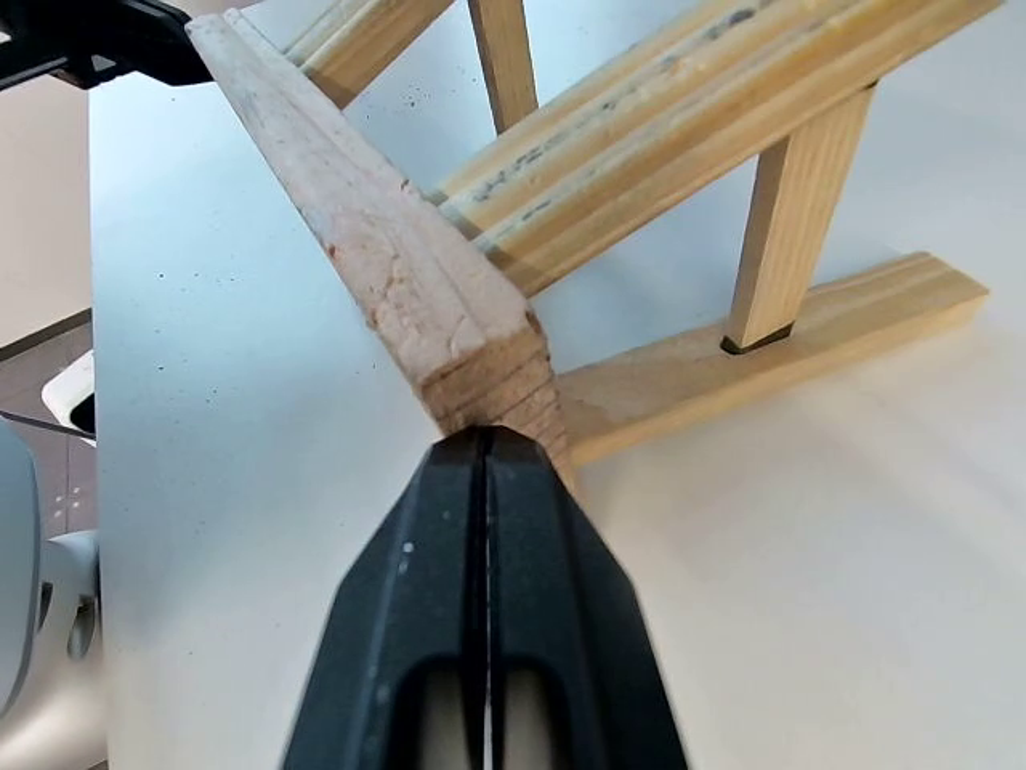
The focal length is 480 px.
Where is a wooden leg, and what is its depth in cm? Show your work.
Position in the image: (500, 28)
Edge pixels: (483, 67), (529, 59)
Span in the image = √((529 - 483)² + (67 - 59)²) = 47 px
Real span ≈ 2.2 cm
Depth = focal length · real span / span in the image = 480 · 2.2 / 47 = 22.5 cm
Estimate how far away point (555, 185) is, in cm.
10.2
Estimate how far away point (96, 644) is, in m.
0.208
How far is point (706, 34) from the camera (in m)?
0.102
